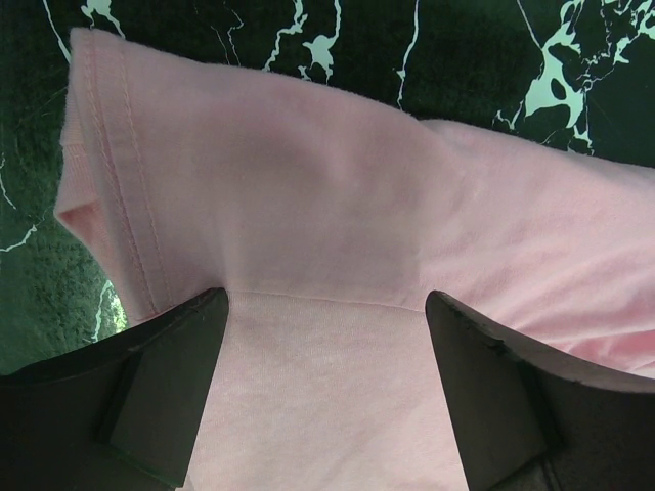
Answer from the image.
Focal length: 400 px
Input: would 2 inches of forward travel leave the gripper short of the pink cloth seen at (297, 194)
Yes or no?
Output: no
